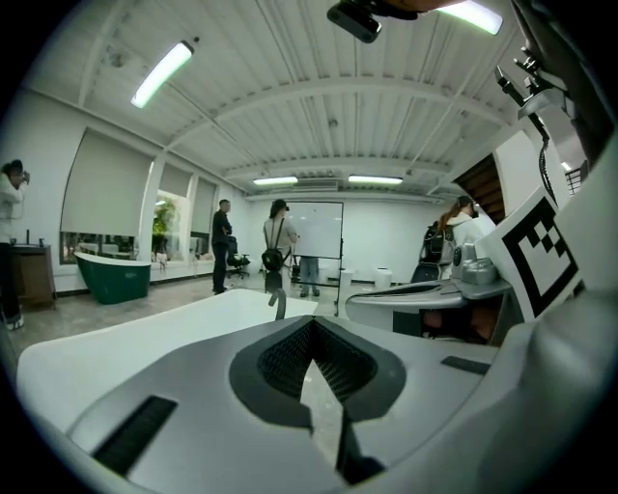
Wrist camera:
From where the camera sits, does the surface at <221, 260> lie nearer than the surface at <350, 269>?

yes

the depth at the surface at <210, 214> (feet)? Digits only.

11.8

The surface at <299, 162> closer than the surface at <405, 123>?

no

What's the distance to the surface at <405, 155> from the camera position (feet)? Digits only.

7.8

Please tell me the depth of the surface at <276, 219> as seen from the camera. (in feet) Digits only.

6.1

